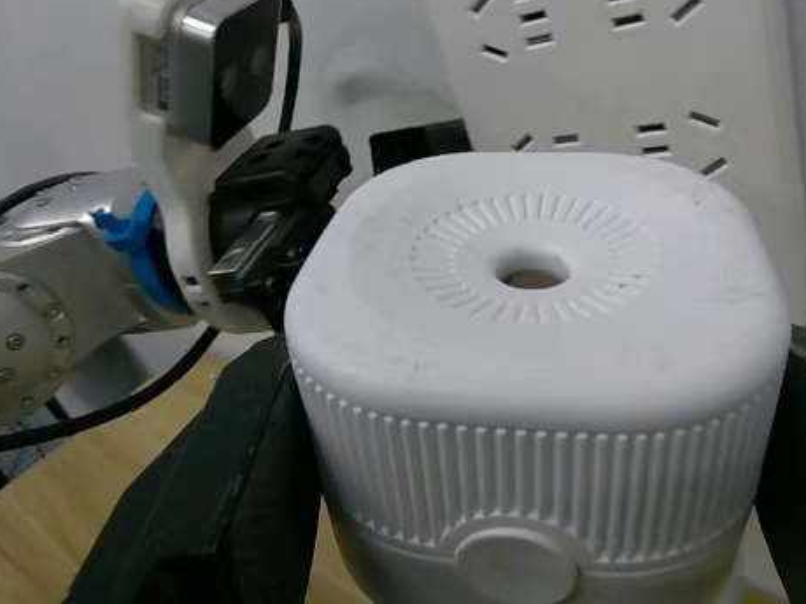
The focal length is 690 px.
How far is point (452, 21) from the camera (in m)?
0.188
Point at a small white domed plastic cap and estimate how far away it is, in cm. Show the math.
Location: (540, 338)
Endpoints: (305, 401), (775, 401)
Size in the image = 775 - 305 = 470 px
True size ~ 5.0 cm
Distance from the camera = focal length * true size / size in the image = 690 * 5.0 / 470 = 7.3 cm
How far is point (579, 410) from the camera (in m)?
0.064
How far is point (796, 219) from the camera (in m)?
0.188
